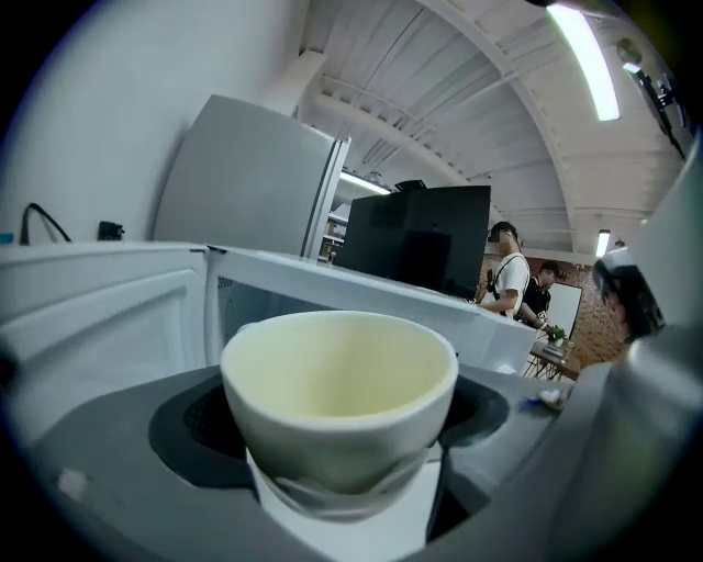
Comparing pixel [358, 205] and the microwave at [363, 289], the more distant object is pixel [358, 205].
Along the camera's viewing axis, pixel [289, 278] is 6 inches out.
Pixel [366, 142] is more remote from the camera than pixel [381, 260] by 33 inches.
